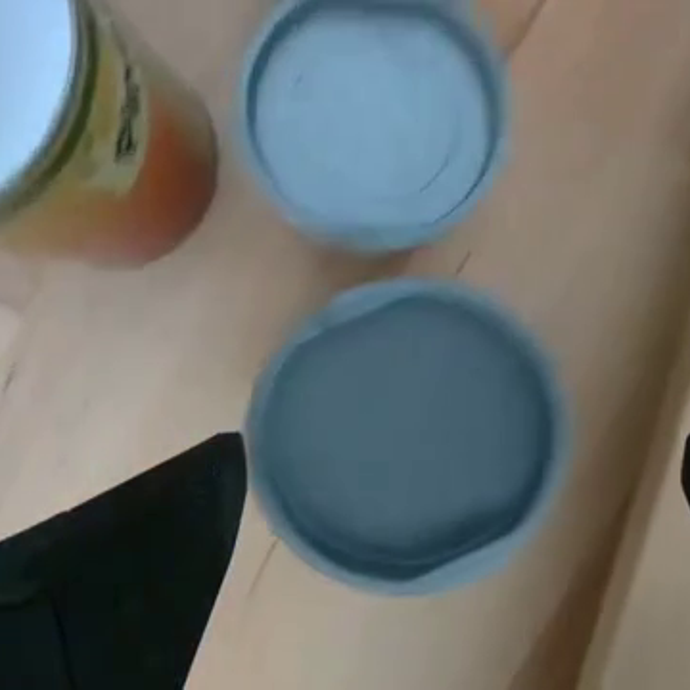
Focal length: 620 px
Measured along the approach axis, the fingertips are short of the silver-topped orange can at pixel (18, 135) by 1.2cm.
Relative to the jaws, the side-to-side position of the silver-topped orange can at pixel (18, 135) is 7.6cm left.
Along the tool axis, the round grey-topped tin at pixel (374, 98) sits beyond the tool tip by 6.7cm.
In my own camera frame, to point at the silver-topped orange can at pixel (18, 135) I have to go up.
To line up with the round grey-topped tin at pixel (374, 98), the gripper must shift left.
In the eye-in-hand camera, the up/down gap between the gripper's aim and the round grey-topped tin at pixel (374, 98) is 6.0cm up.
